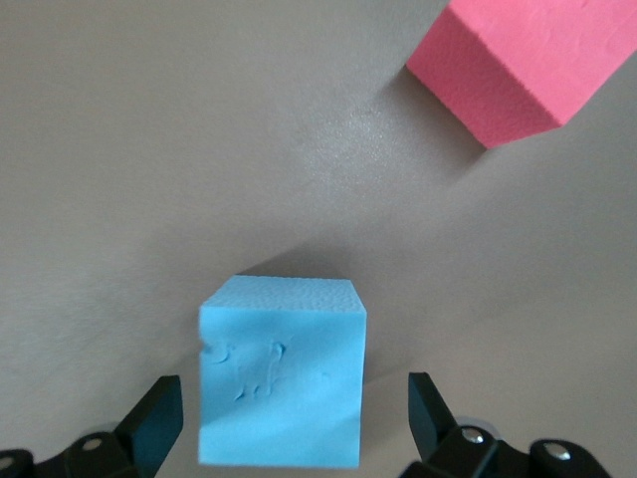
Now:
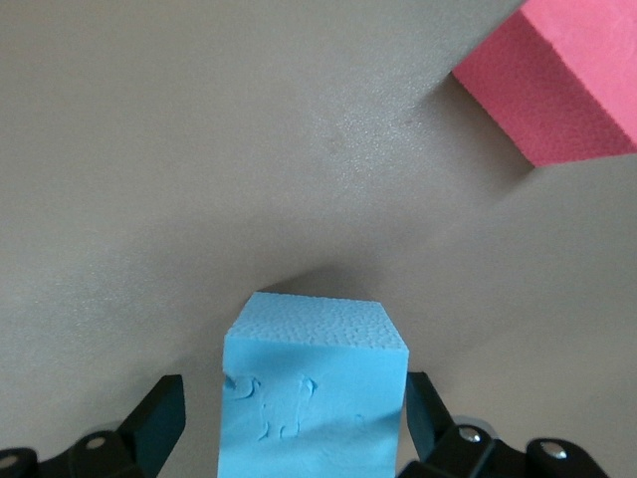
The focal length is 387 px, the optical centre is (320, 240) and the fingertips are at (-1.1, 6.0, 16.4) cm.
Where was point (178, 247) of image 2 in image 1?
[164, 241]
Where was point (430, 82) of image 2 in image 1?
[386, 74]
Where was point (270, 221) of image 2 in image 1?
[244, 208]
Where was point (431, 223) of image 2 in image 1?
[394, 205]
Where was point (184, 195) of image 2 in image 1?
[165, 189]
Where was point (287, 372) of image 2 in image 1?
[257, 337]
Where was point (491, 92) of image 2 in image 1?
[439, 80]
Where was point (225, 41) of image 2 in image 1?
[196, 44]
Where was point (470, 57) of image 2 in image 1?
[418, 49]
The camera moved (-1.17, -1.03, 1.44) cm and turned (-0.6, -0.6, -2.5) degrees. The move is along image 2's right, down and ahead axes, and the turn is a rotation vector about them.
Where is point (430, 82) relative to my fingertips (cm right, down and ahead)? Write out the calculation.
Same point in image 1: (386, 74)
Lens distortion: small
Without the rotation = (386, 74) rotated by (0.6, 0.6, 2.5) degrees = (398, 72)
Shift in x = 398 − 430 = -32 px
Pixels from centre = 398 − 320 = 78 px
Depth = (focal length × move right − pixels from centre × move ahead) / shift = (387 × (-1.17) − 78 × 1.44) / (-32) = (-452.79 − 112.32) / (-32) = -565.11 / (-32) = 17.7 cm
Right of the camera = (x − centre x) × depth / focal length = (430 − 320) × 17.7 / 387 = 5.0 cm
Down from the camera = (y − centre y) × depth / focal length = (82 − 240) × 17.7 / 387 = -7.2 cm
Offset = (right, down, depth) − fingertips = (5.0, -7.2, 17.7) − (-1.1, 6.0, 16.4) = (6.1, -13.2, 1.3) cm
Would closing now pinch that exact spot? no
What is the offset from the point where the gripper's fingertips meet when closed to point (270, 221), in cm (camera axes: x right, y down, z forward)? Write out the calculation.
Same point in image 1: (244, 208)
Lens distortion: small
Without the rotation = (244, 208) rotated by (0.6, 0.6, 2.5) degrees = (250, 201)
Shift in x = 250 − 270 = -20 px
Pixels from centre = 250 − 320 = -70 px
Depth = (focal length × move right − pixels from centre × move ahead) / shift = (387 × (-1.17) − (-70) × 1.44) / (-20) = (-452.79 − (-100.8)) / (-20) = -351.99 / (-20) = 17.6 cm
Right of the camera = (x − centre x) × depth / focal length = (270 − 320) × 17.6 / 387 = -2.3 cm
Down from the camera = (y − centre y) × depth / focal length = (221 − 240) × 17.6 / 387 = -0.9 cm
Offset = (right, down, depth) − fingertips = (-2.3, -0.9, 17.6) − (-1.1, 6.0, 16.4) = (-1.2, -6.9, 1.2) cm
Would closing now pinch that exact spot? no
